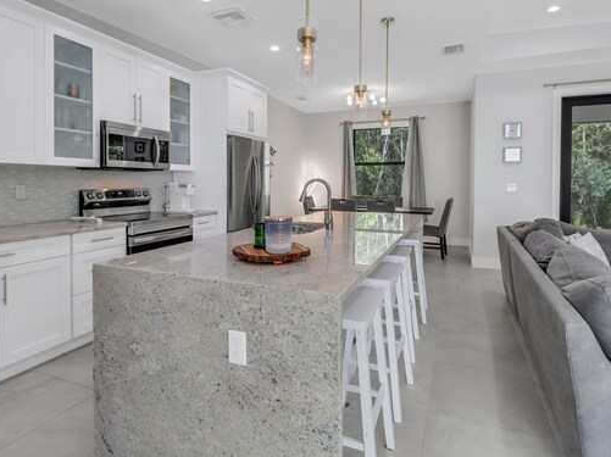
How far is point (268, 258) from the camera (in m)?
1.553
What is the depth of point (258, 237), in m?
1.701
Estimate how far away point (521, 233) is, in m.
3.369
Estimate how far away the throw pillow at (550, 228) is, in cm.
318.7
